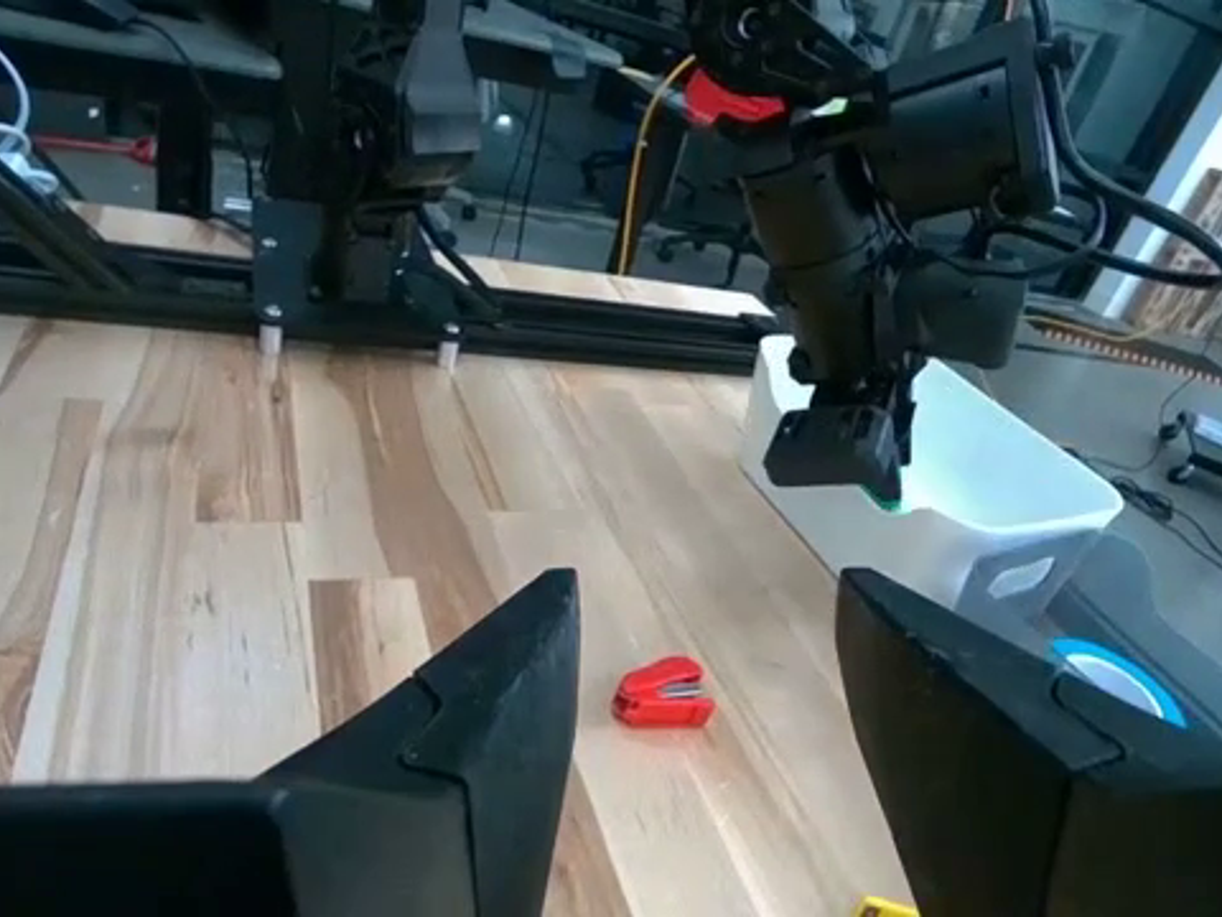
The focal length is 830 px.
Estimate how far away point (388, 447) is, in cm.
44.7
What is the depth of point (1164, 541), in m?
2.777
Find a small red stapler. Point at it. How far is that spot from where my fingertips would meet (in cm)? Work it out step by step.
Where the fingertips would meet: at (726, 600), depth ≈ 10.9 cm
Small red stapler: at (665, 694), depth ≈ 33.2 cm
Ahead = object depth - fingertip depth = 33.2 - 10.9 = 22.3 cm
Right of the fingertips ≈ -0.3 cm
Down from the fingertips ≈ 7.6 cm
Straight-line distance = √(ahead² + right² + down²) = √(22.3² + (-0.3)² + 7.6²) = 23.6 cm
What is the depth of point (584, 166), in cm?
359.2
